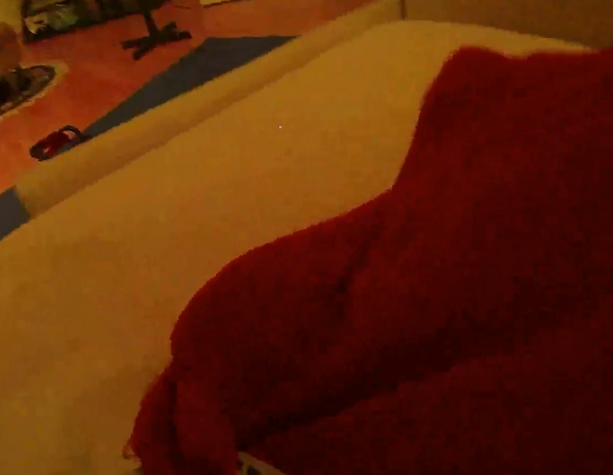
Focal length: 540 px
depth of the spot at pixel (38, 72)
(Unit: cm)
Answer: The camera is 338.7 cm from the spot at pixel (38, 72).
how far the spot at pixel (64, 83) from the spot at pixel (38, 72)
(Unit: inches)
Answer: They're about 20.1 in apart.
